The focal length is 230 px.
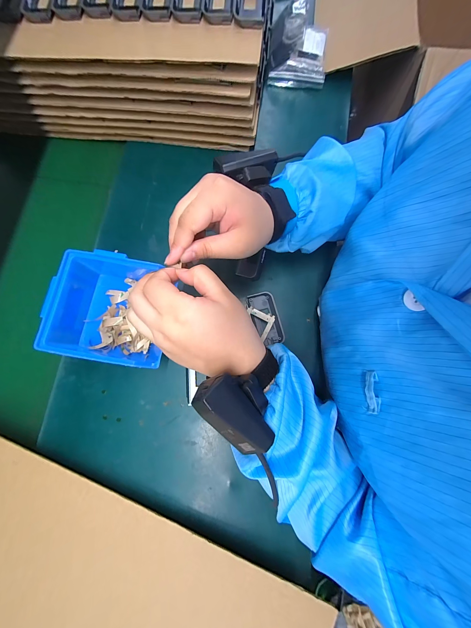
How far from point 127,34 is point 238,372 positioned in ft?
1.42

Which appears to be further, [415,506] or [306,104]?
[306,104]

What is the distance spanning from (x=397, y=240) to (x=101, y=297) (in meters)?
0.36

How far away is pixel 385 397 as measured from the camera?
0.19 meters

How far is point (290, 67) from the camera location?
0.38 metres

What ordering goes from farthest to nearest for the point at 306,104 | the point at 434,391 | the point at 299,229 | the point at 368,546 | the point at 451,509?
the point at 306,104
the point at 299,229
the point at 368,546
the point at 434,391
the point at 451,509

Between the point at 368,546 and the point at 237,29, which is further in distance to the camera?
the point at 237,29

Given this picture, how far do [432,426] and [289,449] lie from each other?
0.11 metres

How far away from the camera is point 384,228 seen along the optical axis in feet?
0.79

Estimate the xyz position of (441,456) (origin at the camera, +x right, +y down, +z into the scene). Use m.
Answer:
(0.129, 0.089, 0.146)

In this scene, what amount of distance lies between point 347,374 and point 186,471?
0.23 meters

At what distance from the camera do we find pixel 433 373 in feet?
0.56

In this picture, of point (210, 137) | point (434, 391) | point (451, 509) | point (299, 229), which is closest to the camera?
point (451, 509)

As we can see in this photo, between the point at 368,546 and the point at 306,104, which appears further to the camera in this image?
the point at 306,104

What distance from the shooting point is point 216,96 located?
30.9 cm

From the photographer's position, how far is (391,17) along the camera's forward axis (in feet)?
1.67

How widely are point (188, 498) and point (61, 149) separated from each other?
0.57 metres

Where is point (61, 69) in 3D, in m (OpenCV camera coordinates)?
(-0.222, -0.312, 0.298)

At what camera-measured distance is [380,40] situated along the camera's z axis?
1.778 feet

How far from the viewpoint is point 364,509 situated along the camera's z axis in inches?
8.00

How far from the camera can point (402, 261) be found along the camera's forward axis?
215 millimetres

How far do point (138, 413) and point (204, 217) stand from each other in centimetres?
25.1

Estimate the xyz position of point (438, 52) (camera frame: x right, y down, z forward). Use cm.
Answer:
(29.3, -37.8, 33.8)
